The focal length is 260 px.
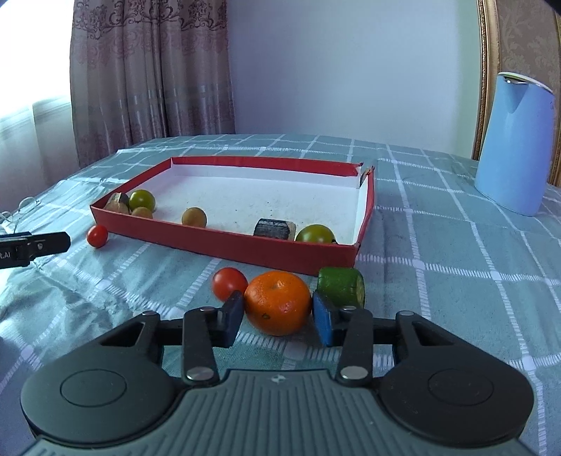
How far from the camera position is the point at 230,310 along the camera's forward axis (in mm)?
105

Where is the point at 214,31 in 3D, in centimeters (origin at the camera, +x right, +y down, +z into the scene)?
(-33.6, -108.2, 106.7)

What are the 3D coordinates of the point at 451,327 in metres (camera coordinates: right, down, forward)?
(0.127, 0.069, 0.152)

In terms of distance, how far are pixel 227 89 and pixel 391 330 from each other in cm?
148.1

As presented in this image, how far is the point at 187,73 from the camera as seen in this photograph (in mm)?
1071

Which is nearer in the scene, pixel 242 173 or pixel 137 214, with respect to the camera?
pixel 137 214

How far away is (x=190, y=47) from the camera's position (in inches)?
39.87

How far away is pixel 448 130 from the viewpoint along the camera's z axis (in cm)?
82.2

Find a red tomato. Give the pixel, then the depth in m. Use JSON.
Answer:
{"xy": [229, 282], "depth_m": 0.180}

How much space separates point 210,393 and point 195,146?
614mm

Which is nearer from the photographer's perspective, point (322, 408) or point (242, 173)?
point (322, 408)

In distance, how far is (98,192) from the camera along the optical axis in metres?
0.40

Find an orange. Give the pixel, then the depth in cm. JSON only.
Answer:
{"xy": [277, 302], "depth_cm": 13.1}

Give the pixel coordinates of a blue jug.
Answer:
(515,147)

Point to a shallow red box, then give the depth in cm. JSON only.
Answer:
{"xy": [224, 241], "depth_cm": 21.5}

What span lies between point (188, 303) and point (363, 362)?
0.518ft

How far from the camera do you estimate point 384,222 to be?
27.6cm

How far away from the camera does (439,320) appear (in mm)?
160

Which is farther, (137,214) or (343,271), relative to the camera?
(137,214)

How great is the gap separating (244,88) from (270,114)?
0.706 feet

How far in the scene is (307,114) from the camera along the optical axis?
1142mm
